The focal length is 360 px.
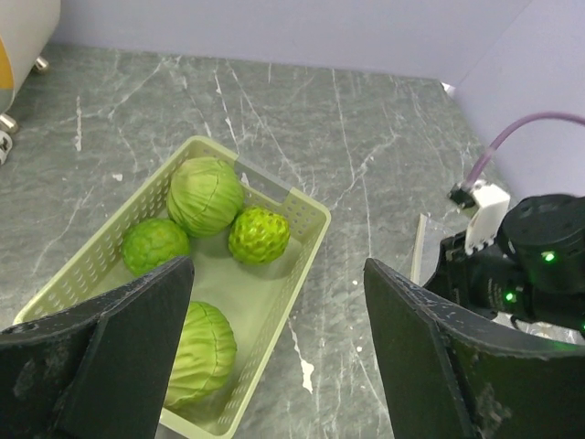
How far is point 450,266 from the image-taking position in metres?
0.38

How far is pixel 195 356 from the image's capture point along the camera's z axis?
316 mm

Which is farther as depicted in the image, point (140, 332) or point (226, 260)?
point (226, 260)

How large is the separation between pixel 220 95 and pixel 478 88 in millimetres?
652

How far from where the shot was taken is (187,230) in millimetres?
428

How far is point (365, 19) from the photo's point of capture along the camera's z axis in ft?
2.31

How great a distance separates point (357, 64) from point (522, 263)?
2.112 ft

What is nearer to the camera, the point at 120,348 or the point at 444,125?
the point at 120,348

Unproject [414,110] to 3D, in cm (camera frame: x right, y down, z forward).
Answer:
(28.1, -25.5, 81.3)

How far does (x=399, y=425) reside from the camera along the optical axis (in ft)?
0.29

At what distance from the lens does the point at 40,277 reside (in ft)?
1.28

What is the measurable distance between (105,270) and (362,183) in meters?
0.43

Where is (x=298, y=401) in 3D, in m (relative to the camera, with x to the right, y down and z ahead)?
(0.008, 0.209, 0.414)

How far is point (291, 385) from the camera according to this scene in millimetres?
421

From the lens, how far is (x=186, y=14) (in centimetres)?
59.2

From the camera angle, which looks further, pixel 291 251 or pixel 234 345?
pixel 291 251

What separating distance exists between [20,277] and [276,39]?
1.889 feet
